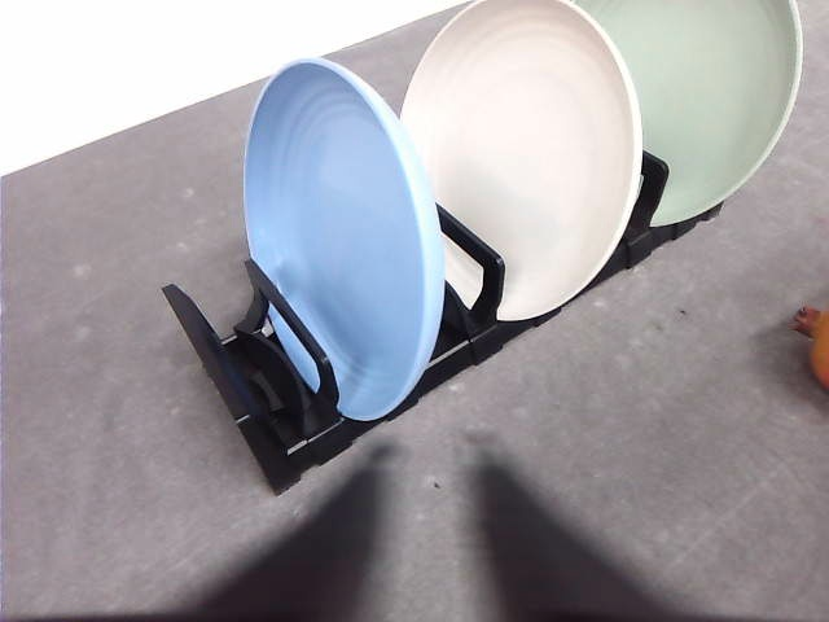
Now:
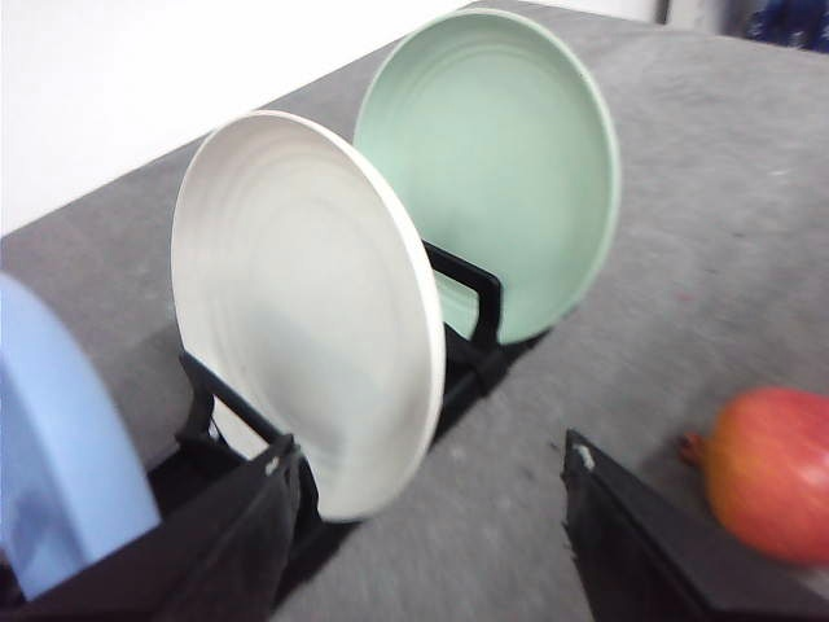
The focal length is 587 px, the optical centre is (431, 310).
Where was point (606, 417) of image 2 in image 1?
[731, 298]
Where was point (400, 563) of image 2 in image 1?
[548, 365]
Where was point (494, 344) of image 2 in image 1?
[646, 225]
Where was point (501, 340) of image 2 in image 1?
[654, 223]
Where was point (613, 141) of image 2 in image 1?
[797, 56]
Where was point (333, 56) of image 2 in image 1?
out of view
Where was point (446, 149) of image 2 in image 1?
[635, 54]
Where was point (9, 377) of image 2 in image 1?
[389, 126]
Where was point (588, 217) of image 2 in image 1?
[759, 121]
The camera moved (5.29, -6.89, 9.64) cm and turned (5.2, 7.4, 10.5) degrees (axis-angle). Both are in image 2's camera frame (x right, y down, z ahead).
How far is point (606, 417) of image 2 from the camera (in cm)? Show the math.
Match in image 1: (731, 298)
Lens distortion: small
With the camera's turn undone = (731, 298) rotated by (-5.2, -7.4, -10.5) degrees = (639, 305)
Parallax in y = 305 − 417 = -112 px
Pixels from centre = 305 − 310 = -5 px
Depth = (focal length × move down − pixels from centre × move ahead) / parallax = (587 × (-6.89) − (-5) × 9.64) / (-112) = (-4044.43 − (-48.2)) / (-112) = -3996.23 / (-112) = 35.7 cm
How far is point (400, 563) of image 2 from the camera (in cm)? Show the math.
Match in image 1: (548, 365)
Lens distortion: small
With the camera's turn undone = (548, 365) rotated by (-5.2, -7.4, -10.5) degrees = (485, 402)
Parallax in y = 402 − 563 = -161 px
Pixels from centre = 402 − 310 = 92 px
Depth = (focal length × move down − pixels from centre × move ahead) / parallax = (587 × (-6.89) − 92 × 9.64) / (-161) = (-4044.43 − 886.88) / (-161) = -4931.31 / (-161) = 30.6 cm
